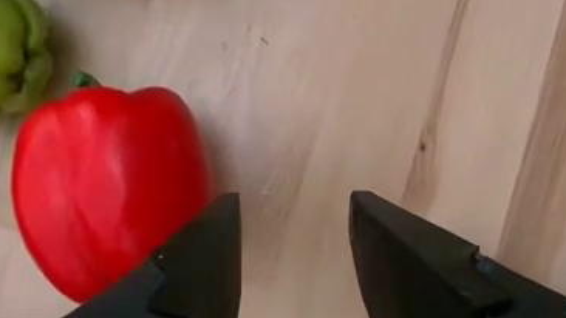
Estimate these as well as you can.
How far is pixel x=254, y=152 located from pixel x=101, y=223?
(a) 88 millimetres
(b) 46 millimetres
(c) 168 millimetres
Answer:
(a)
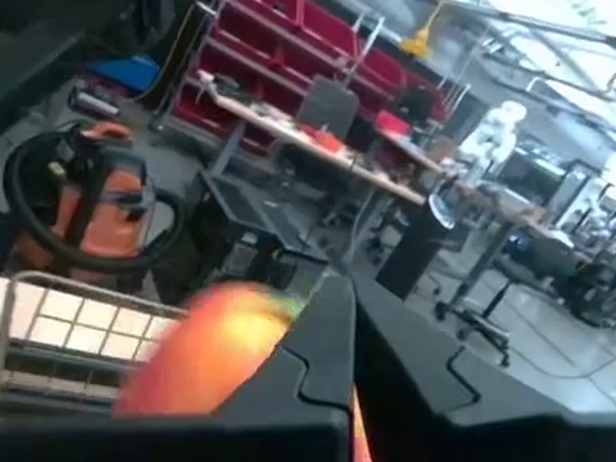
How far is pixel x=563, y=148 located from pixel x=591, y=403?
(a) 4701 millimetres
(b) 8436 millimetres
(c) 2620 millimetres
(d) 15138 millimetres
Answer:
(c)
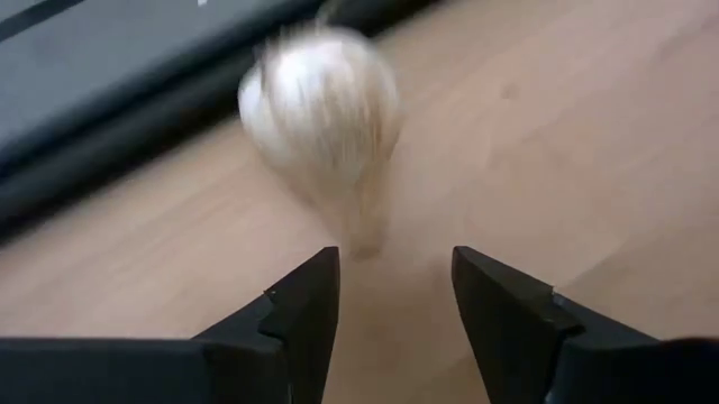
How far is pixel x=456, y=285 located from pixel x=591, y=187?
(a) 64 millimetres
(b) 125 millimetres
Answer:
(a)
